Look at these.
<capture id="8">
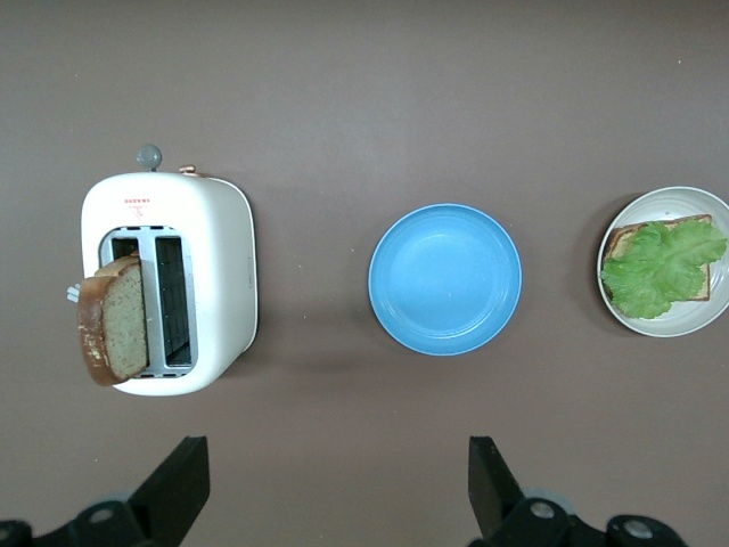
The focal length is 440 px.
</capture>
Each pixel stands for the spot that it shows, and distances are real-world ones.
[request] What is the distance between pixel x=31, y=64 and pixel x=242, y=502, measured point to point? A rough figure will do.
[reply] 0.64 meters
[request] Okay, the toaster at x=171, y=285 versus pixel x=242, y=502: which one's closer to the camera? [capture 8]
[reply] the toaster at x=171, y=285
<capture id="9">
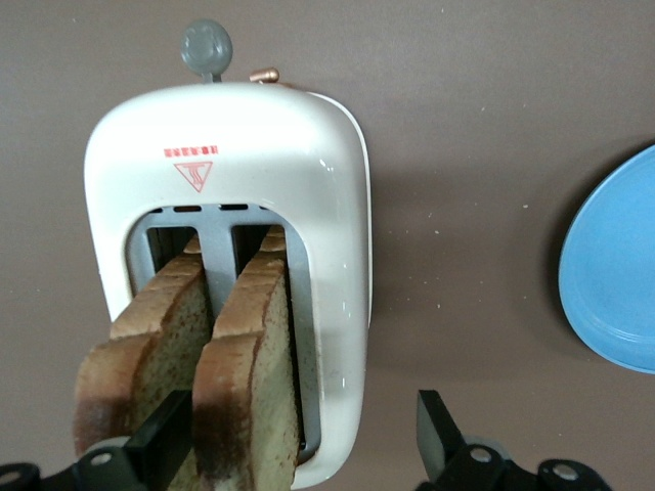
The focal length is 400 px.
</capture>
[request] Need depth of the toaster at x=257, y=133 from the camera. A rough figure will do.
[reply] 0.16 meters
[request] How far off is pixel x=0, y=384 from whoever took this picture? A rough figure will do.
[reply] 0.44 meters
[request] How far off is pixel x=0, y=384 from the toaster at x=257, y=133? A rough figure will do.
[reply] 0.47 meters
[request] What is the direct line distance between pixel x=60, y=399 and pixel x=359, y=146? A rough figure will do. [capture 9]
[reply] 0.43 meters
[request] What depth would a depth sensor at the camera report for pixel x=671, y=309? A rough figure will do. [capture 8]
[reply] 0.60 meters
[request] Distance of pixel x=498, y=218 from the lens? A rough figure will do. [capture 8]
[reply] 0.58 meters
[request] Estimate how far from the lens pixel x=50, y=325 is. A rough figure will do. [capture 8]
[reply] 0.59 meters
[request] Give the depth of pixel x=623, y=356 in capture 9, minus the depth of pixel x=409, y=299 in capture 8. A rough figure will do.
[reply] -0.26 meters
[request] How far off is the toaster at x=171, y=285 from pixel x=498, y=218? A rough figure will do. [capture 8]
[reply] 0.41 meters
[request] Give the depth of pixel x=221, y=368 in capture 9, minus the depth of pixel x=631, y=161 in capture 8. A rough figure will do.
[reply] -0.44 meters
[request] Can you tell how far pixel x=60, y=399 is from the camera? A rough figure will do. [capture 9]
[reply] 0.44 meters
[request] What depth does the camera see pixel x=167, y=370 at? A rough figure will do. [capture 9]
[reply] 0.16 meters
